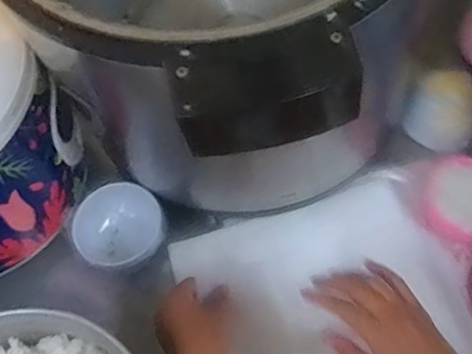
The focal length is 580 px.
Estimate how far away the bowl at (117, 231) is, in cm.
61.8
